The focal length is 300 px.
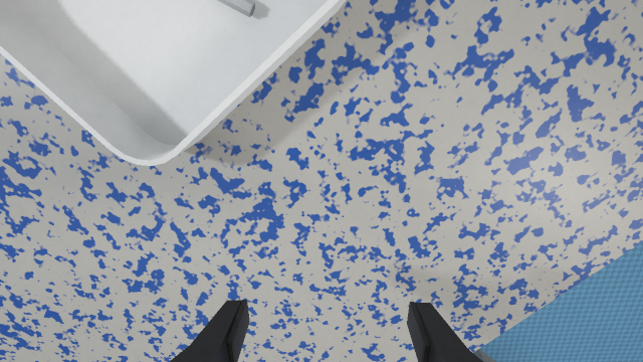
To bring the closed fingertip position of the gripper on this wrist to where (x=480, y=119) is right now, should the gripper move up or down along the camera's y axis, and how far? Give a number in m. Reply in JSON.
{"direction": "up", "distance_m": 0.094}

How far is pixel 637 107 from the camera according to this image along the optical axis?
167 mm

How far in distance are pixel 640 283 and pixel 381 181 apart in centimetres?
128.6

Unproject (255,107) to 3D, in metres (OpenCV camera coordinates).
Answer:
(-0.037, -0.042, 0.169)

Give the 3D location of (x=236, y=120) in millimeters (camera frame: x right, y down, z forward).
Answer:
(-49, -35, 172)

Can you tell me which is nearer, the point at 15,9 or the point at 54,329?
the point at 15,9

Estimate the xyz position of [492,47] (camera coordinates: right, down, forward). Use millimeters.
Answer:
(89, -69, 157)

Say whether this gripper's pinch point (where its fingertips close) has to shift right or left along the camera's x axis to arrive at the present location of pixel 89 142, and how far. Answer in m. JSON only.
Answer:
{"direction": "left", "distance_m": 0.140}

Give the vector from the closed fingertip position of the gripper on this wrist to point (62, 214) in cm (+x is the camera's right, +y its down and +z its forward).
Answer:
(-17.2, -3.7, 6.1)

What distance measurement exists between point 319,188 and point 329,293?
3.26 inches

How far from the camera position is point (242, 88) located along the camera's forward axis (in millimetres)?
135

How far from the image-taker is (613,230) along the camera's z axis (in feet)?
0.643

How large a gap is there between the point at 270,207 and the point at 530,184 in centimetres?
16.3

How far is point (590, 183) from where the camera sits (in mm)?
184

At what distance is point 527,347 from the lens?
3.491 ft

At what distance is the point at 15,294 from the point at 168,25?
0.758 feet

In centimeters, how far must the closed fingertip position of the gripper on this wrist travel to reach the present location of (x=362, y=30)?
13.9

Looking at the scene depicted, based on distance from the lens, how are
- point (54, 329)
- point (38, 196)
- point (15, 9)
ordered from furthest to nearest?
point (54, 329), point (38, 196), point (15, 9)

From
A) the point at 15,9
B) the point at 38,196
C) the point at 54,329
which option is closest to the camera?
the point at 15,9

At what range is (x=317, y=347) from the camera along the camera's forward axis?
238 mm

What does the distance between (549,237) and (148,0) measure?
273mm

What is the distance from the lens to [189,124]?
17.0 cm

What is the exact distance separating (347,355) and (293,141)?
180 mm

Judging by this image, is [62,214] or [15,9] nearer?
[15,9]

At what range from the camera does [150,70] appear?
0.525 feet

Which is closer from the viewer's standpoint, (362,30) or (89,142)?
(362,30)

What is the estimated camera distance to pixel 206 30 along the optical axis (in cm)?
15.2
